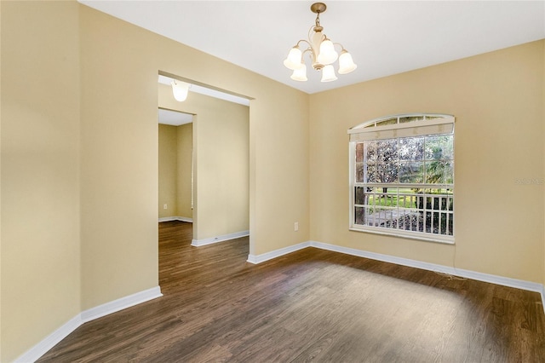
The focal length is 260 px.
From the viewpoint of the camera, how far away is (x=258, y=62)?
3.37 meters

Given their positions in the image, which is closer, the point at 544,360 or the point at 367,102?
the point at 544,360

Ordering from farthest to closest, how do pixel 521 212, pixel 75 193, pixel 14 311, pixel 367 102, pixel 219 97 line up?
pixel 219 97
pixel 367 102
pixel 521 212
pixel 75 193
pixel 14 311

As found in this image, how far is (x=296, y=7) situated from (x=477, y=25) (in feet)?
5.79

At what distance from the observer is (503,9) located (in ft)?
7.35

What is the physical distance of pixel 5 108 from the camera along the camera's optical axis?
5.13 feet

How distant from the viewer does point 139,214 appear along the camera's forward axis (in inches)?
100

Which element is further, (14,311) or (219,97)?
(219,97)

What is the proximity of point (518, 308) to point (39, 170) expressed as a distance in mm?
4131

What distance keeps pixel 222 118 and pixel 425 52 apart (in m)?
3.46

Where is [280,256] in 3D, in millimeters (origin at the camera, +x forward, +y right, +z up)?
(4035, 124, -1155)

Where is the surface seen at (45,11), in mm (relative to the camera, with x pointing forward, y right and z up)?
(1857, -1602, 1199)

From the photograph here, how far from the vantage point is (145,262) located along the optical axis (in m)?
2.60

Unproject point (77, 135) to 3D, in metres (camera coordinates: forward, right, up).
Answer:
(2.16, -1.59, 0.38)

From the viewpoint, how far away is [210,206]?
4957mm

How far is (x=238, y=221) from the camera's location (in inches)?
215

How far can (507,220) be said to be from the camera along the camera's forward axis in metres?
2.94

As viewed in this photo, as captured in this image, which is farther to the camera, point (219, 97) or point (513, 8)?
point (219, 97)

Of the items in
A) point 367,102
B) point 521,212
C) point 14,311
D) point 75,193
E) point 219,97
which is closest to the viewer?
point 14,311

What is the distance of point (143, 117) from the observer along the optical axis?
8.43 ft

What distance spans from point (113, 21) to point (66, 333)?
2.63m

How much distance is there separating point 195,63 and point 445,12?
2.49 m

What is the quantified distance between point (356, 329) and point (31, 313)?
7.61ft
